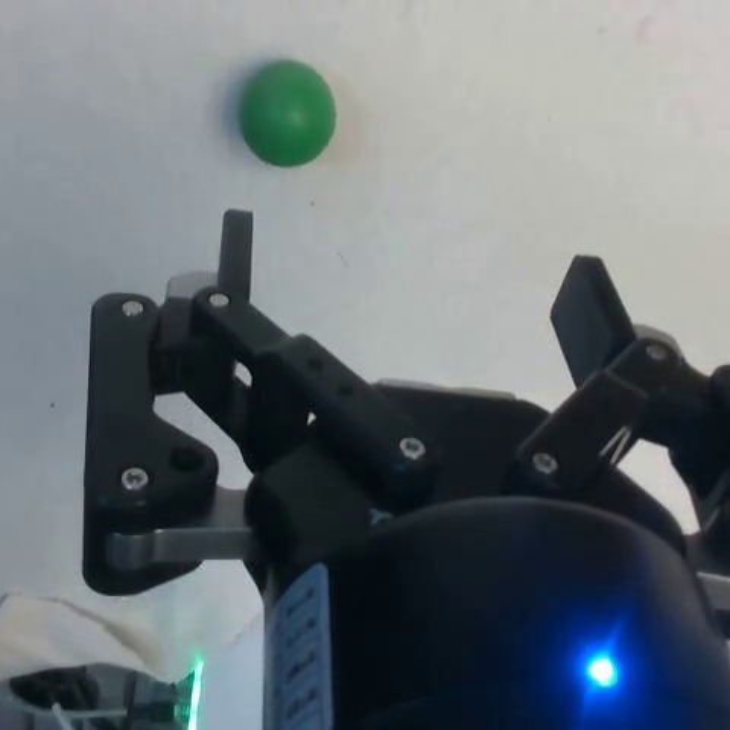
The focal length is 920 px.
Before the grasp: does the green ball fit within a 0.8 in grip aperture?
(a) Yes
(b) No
b
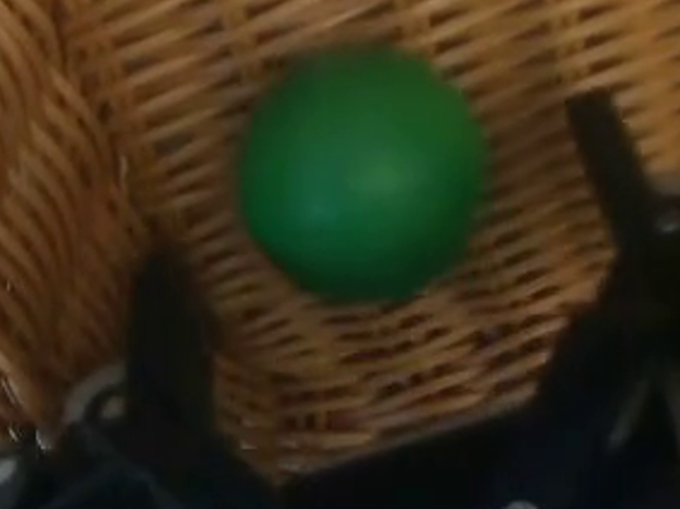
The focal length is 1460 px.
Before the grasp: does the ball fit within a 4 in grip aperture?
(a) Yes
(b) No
a
